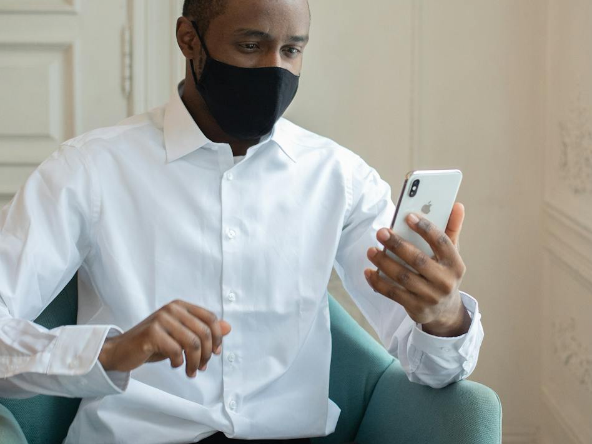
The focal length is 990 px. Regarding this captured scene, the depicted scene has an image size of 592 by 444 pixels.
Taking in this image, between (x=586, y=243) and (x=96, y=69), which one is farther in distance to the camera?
(x=96, y=69)

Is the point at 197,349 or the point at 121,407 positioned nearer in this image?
the point at 197,349

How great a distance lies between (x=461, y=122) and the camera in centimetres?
290

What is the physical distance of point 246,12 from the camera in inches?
61.8

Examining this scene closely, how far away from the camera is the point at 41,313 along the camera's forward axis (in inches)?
64.8

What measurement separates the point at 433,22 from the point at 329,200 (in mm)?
1330

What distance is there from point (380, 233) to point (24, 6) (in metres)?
1.94

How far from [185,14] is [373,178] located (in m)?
0.43

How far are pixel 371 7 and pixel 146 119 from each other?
1.32m

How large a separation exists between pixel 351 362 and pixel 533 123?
1.37 m

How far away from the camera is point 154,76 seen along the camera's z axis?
2.94 metres

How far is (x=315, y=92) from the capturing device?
9.56 ft

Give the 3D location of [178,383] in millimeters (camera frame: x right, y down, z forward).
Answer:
(-181, 250, 1592)

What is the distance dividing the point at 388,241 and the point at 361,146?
5.24 feet

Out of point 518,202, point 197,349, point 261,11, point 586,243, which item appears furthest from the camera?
point 518,202

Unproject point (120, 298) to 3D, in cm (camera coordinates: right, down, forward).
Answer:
(-27, 12, 161)

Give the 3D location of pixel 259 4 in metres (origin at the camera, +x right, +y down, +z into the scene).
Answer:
(-0.06, -0.34, 1.56)

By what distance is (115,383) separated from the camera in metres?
1.38

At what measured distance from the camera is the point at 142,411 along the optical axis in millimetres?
1571

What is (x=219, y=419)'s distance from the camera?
1577 mm

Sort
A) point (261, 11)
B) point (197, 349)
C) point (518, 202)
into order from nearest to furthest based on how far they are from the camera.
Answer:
point (197, 349), point (261, 11), point (518, 202)

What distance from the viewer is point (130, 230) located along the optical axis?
5.32ft

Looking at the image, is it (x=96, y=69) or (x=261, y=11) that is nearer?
(x=261, y=11)
